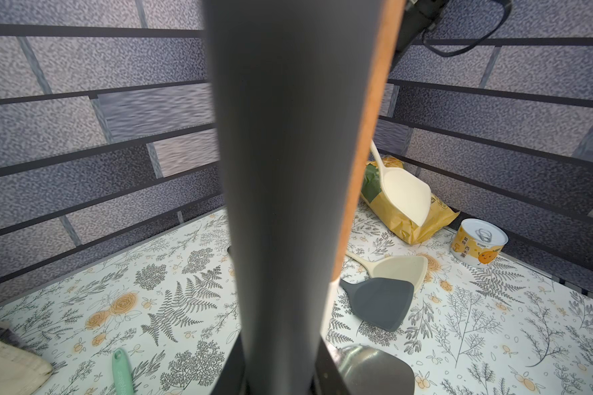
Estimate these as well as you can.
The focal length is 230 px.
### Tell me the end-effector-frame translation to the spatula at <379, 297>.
Right by 0.175 m, down by 0.219 m and forward by 0.205 m

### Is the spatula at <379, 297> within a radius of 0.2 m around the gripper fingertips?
Nope

